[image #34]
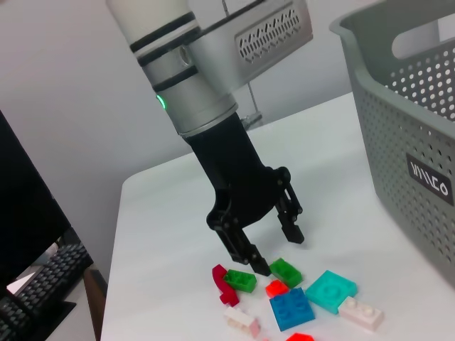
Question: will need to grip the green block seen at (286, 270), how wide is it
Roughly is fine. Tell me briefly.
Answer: That'd be about 2 cm.

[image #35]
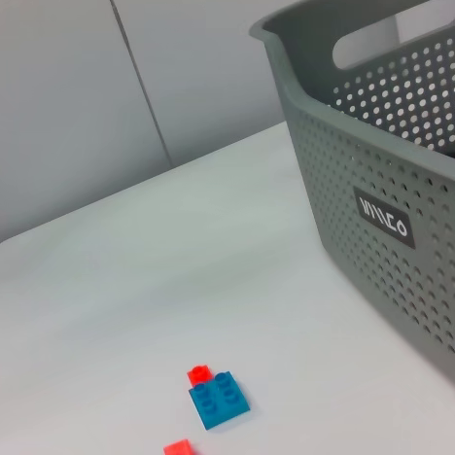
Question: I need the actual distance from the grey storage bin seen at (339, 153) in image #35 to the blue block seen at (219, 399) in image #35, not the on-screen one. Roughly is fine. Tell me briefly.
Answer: They're about 18 cm apart.

